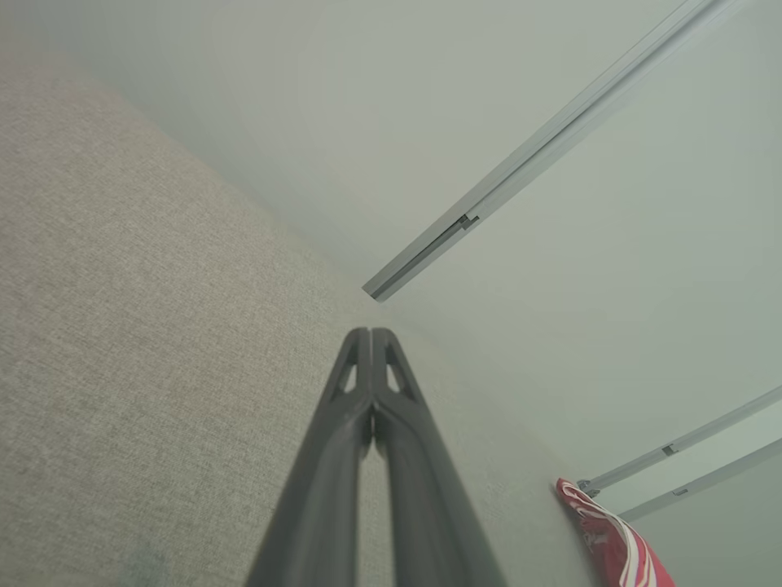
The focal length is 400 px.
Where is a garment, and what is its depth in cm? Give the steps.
Pixel: (611, 542)
Edges: (589, 551), (629, 524)
Span in pixels = √((629 - 589)² + (551 - 524)²) = 48 px
True span ≈ 5.9 cm
Depth = focal length × true span / span in pixels = 400 × 5.9 / 48 = 49.2 cm
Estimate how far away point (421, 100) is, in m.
0.635
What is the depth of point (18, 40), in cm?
29.3
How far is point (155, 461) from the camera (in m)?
0.173
